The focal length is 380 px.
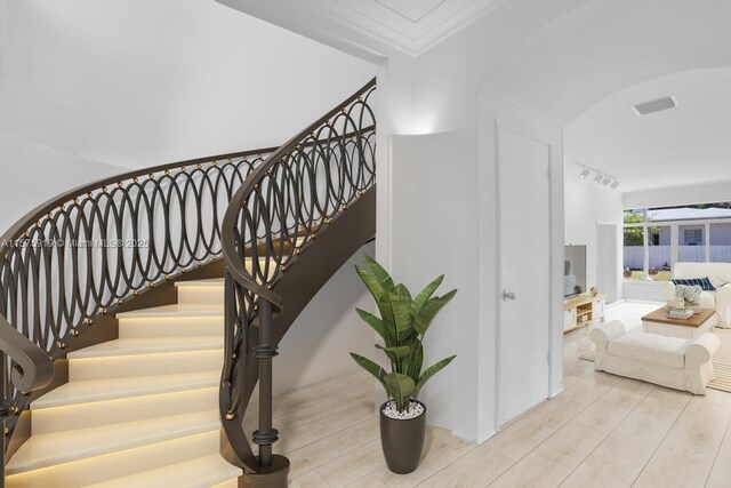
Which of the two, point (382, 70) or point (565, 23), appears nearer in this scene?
point (565, 23)

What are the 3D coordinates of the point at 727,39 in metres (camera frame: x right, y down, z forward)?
(2.29, -1.29, 2.38)

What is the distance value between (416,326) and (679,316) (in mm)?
4707

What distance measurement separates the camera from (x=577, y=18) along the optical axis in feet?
7.68

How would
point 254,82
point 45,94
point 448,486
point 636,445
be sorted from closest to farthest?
point 448,486 < point 636,445 < point 45,94 < point 254,82

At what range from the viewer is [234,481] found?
2037mm

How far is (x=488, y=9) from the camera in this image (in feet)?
8.69

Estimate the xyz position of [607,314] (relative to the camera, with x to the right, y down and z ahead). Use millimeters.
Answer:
(5053, 1481, 7848)

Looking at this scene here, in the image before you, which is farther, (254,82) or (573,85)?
(254,82)

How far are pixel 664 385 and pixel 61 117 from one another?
6191 mm

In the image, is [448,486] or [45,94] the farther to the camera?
[45,94]

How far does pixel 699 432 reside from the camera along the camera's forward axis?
2822 millimetres

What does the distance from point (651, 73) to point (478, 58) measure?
138 cm

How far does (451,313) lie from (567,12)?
2107mm

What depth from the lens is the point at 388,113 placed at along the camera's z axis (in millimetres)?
3076

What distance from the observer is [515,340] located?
3080 mm

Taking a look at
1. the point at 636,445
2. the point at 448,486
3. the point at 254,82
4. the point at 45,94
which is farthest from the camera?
the point at 254,82

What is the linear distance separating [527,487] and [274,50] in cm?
496

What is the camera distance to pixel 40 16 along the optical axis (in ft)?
10.9

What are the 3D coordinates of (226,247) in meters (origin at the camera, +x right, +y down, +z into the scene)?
(-0.75, 0.02, 2.04)

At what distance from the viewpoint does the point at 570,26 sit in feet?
7.91

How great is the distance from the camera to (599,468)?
2381mm

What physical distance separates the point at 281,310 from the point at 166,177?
2.30 m
